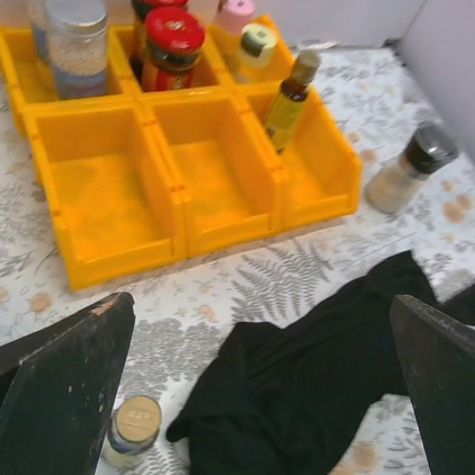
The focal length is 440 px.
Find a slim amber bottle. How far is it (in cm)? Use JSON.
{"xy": [286, 110], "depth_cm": 54.8}
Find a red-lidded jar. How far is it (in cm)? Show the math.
Pixel: (176, 33)
Edges: (171, 89), (176, 9)
Span in pixels = sqrt((176 - 171)^2 + (89 - 9)^2) = 80 px
Real span: about 8.6 cm
Depth = focal length * real span / span in pixels = 440 * 8.6 / 80 = 47.3 cm
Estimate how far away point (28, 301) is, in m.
0.430
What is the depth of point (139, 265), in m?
0.451
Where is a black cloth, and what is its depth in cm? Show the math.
Pixel: (272, 412)
Edges: (244, 323), (355, 432)
Span in pixels = sqrt((355 - 244)^2 + (432 - 323)^2) = 156 px
Real span: about 16.3 cm
Depth = focal length * real span / span in pixels = 440 * 16.3 / 156 = 46.0 cm
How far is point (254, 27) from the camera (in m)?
0.568
